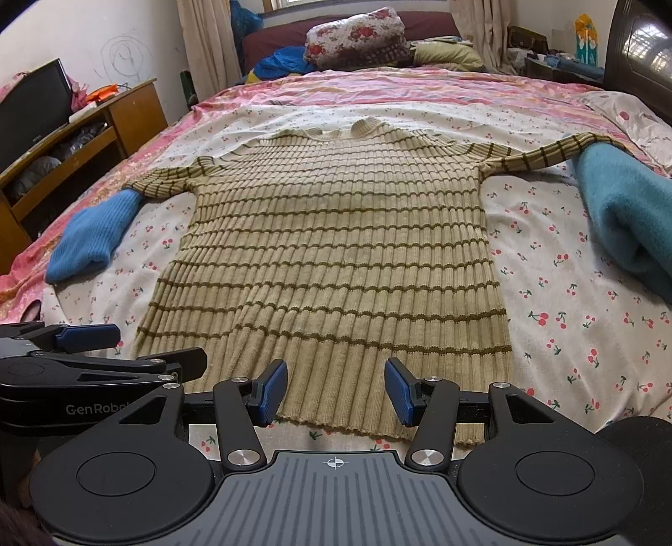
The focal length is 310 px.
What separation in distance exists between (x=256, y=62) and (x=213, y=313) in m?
2.33

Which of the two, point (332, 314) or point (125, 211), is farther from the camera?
point (125, 211)

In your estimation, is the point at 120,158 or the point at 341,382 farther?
the point at 120,158

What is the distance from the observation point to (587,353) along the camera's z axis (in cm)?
19.2

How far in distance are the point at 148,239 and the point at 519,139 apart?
0.61m

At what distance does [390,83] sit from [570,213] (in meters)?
0.76

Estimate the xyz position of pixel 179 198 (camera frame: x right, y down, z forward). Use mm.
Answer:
(-234, -137, 409)

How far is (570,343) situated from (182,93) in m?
2.79

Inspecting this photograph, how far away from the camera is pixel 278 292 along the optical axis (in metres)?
0.26

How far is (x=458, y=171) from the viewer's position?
1.111 feet

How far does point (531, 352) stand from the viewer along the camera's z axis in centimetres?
20.0

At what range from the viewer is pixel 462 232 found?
0.900 ft

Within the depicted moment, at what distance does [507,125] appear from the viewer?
0.51 m

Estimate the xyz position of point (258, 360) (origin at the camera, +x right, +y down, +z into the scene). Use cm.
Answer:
(-5.8, 5.2, 22.1)

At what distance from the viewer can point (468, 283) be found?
23.5 centimetres

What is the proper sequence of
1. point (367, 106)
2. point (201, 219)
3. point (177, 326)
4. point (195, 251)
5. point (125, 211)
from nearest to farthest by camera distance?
point (177, 326), point (195, 251), point (201, 219), point (125, 211), point (367, 106)

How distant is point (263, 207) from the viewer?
1.149 ft

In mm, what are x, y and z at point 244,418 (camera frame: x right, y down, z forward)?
(-24, 33, 72)

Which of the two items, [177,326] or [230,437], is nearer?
[230,437]

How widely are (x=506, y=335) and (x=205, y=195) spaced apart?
38.7 centimetres

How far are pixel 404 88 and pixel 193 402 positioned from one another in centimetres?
89.1

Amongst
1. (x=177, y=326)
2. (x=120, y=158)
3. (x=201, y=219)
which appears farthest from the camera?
(x=120, y=158)

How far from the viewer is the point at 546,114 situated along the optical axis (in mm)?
565
